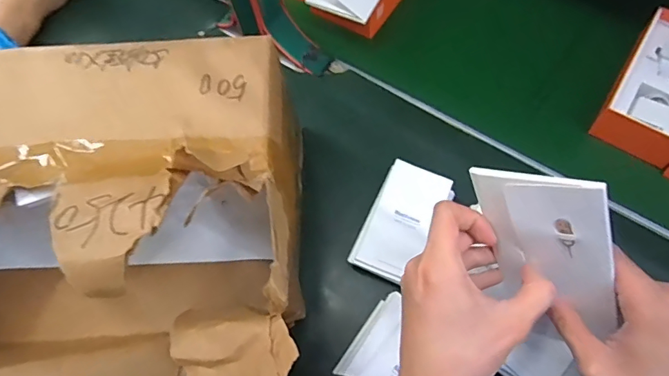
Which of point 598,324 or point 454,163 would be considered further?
point 454,163

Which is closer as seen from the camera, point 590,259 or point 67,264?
point 590,259

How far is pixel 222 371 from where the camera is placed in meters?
0.342

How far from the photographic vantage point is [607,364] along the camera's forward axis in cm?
27.0

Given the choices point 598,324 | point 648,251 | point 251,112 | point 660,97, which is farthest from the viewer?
point 660,97

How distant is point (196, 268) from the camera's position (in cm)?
51.0

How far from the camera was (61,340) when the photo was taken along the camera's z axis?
48.8 centimetres

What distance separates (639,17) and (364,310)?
593 mm

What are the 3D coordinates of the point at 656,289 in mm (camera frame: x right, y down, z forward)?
(200, 63, 264)

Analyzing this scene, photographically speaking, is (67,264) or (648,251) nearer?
(67,264)

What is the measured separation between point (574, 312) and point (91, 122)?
0.414 meters

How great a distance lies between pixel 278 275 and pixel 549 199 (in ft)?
0.624

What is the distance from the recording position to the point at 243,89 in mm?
408

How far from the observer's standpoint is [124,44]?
1.435 feet

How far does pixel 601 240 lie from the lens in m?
0.257

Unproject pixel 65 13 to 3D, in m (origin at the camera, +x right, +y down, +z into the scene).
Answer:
(-0.382, -0.249, 0.704)

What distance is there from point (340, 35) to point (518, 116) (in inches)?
10.31

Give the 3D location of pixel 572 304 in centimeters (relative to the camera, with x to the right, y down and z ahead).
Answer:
(17.0, 8.3, 30.8)

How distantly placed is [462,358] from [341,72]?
42.1 centimetres

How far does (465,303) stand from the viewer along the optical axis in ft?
0.907

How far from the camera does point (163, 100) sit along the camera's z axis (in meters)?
0.413

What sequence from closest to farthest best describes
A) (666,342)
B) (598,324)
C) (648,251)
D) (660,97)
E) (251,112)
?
(666,342) → (598,324) → (251,112) → (648,251) → (660,97)

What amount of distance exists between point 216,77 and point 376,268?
0.234 meters
